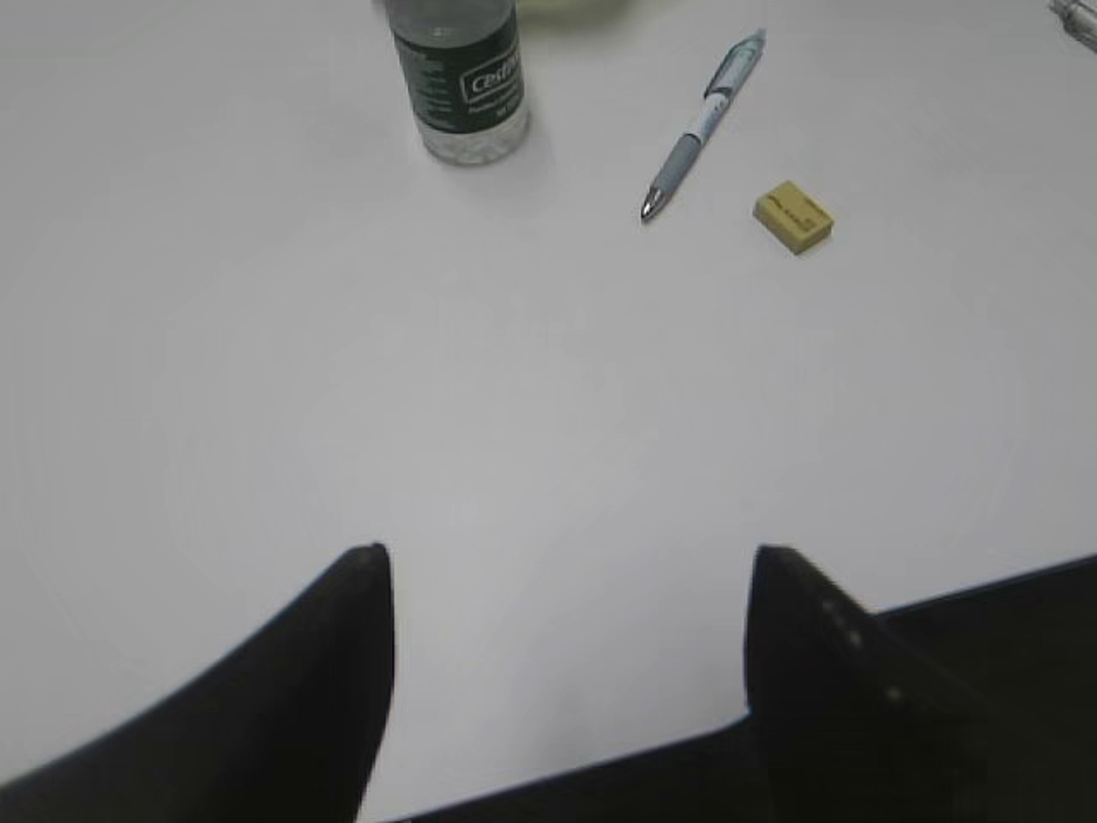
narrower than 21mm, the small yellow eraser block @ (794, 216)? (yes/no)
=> No
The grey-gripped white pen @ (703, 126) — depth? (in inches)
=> Approximately 17.0in
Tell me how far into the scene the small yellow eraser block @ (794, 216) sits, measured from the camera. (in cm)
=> Approximately 40.0cm
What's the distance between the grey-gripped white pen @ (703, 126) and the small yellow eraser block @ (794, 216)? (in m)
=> Approximately 0.072m
